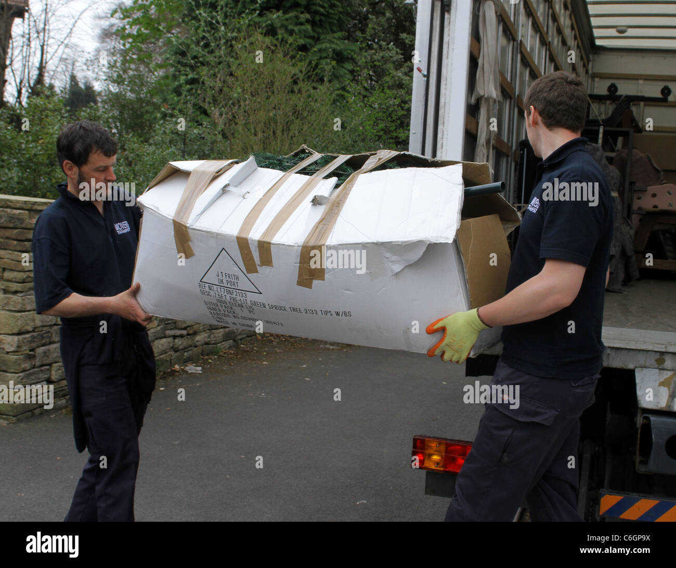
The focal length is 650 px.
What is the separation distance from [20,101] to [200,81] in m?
7.15

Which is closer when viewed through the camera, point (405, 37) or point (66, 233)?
point (66, 233)

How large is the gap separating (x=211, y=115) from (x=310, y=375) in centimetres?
461

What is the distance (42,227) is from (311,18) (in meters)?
12.9

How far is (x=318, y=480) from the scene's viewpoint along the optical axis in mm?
4160

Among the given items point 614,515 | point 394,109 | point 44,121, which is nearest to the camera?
point 614,515

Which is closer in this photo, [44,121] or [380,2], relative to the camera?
[44,121]

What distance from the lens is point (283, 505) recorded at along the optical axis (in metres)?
3.78

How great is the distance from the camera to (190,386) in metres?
6.01

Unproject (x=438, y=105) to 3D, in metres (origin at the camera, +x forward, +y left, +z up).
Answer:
(3.40, -0.53, 0.94)

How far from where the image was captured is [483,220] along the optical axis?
2189 mm

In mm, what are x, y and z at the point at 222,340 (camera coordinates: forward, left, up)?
(7242, 1290, -635)

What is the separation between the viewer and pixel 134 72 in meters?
21.2

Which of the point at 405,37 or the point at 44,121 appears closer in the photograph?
the point at 44,121

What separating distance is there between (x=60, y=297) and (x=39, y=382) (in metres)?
2.81

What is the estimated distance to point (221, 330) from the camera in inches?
282

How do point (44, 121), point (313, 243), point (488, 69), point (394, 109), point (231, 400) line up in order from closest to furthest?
point (313, 243) < point (488, 69) < point (231, 400) < point (44, 121) < point (394, 109)

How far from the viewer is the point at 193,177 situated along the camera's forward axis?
2.33m

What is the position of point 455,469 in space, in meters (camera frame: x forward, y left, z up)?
(2.70, -0.49, -0.77)

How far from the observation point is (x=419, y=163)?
2.47 metres

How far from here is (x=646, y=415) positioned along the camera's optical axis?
2.32m

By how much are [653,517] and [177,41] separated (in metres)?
12.5

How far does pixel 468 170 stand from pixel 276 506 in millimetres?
2399
